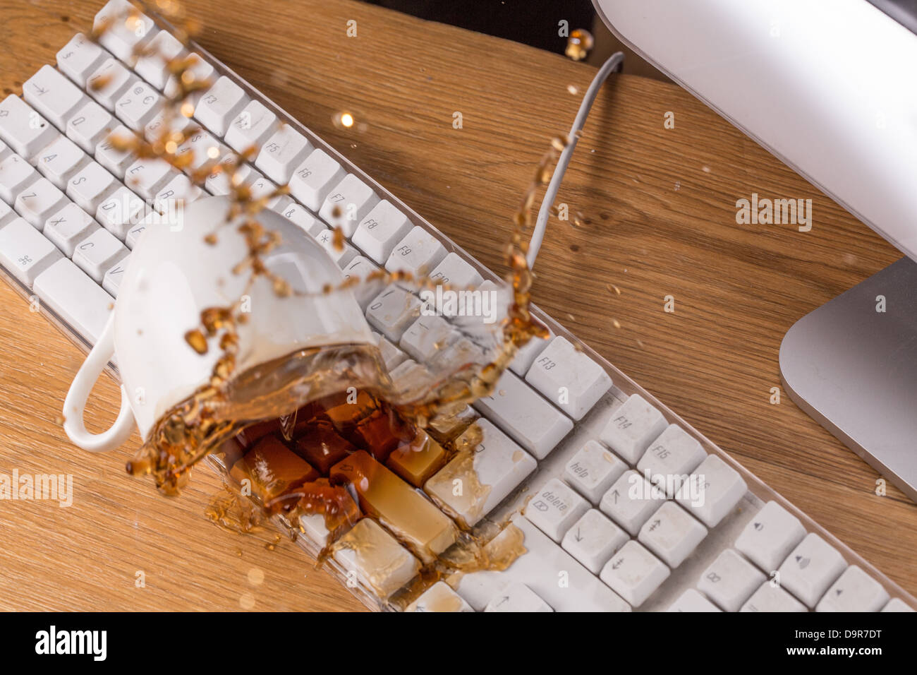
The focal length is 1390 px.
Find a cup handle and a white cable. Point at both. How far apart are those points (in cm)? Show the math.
Cup handle: at (83, 393), depth ≈ 55.7 cm
White cable: at (568, 154), depth ≈ 62.7 cm
Offset across the image ≈ 22.5 cm
Depth offset = 62.7 - 55.7 = 7.0 cm
Distance = √(offset across the image² + depth offset²) = √(22.5² + 7.0²) = 23.6 cm
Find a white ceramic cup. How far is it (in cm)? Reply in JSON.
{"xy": [182, 301], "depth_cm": 50.5}
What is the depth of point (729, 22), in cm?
55.6
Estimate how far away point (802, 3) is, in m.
0.529
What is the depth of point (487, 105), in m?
0.673
